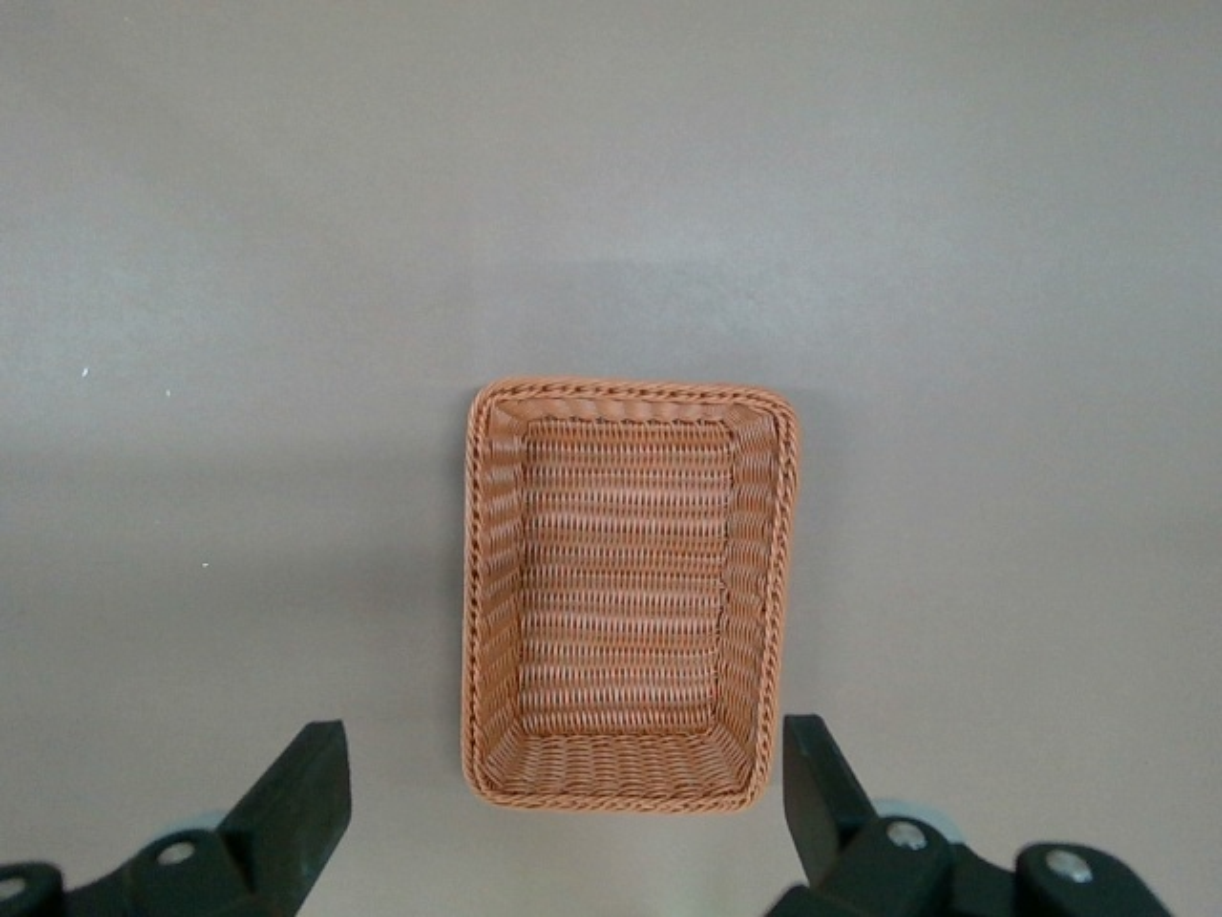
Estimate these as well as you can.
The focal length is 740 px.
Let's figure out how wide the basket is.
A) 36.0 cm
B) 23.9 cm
B) 23.9 cm
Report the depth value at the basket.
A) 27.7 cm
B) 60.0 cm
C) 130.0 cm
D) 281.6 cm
B) 60.0 cm
